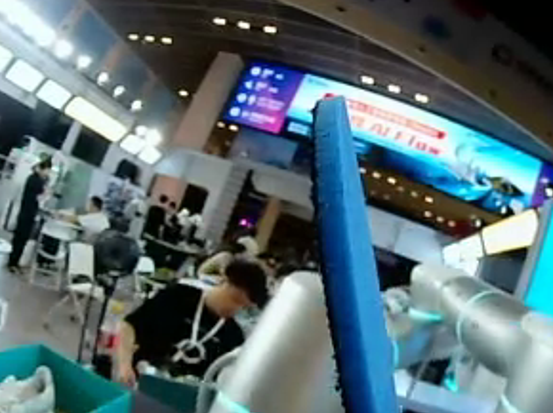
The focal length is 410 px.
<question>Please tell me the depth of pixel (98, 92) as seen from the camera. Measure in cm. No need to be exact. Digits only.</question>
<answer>695</answer>
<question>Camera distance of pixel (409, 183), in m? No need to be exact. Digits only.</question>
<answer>6.82</answer>
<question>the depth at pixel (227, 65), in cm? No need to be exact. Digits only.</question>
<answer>792</answer>
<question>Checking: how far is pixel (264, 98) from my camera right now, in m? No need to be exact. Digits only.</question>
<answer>7.70</answer>
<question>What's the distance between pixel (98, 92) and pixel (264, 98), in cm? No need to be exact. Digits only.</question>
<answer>323</answer>
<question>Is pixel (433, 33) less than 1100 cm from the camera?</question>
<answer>Yes</answer>
